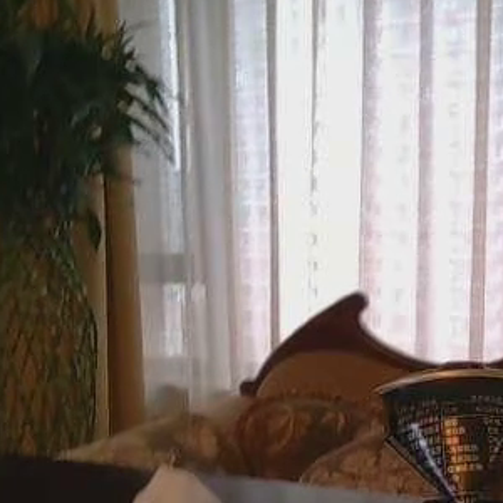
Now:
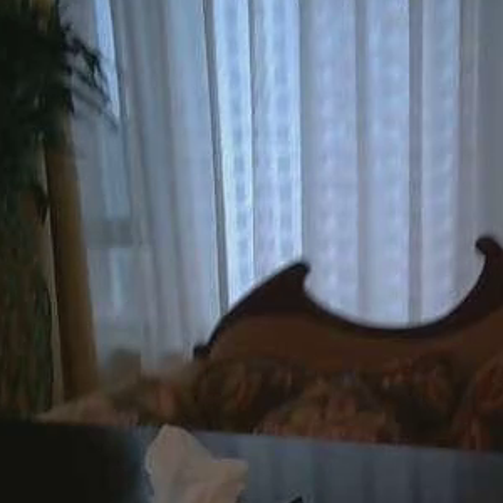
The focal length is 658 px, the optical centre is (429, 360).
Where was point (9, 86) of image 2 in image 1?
[66, 111]
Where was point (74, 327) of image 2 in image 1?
[123, 361]
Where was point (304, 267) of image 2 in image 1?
[360, 299]
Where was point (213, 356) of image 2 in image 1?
[260, 394]
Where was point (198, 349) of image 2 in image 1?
[245, 386]
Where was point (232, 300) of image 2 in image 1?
[283, 335]
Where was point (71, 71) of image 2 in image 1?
[132, 99]
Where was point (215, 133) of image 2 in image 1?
[273, 164]
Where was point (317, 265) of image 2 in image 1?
[375, 298]
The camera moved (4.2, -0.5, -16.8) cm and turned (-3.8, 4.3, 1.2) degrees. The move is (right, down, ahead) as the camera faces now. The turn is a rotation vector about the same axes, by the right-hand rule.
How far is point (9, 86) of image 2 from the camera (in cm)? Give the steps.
Match in image 1: (66, 111)
Lens distortion: too large to triangulate
Depth by eye ≈ 176.8 cm
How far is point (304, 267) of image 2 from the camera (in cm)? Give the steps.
Match in image 1: (360, 299)
Lens distortion: small
With the camera's turn undone = (360, 299) rotated by (3.8, -4.3, -1.2) degrees = (307, 256)
Disparity in y = 256 - 267 = -11 px
Pixels from centre = 256 - 360 = -104 px
Depth = (focal length · move down - pixels from centre · move ahead) / disparity = (658 · (-0.5) - (-104) · (-16.8)) / (-11) = (-329 - 1747.2) / (-11) = -2076.2 / (-11) = 188.7 cm
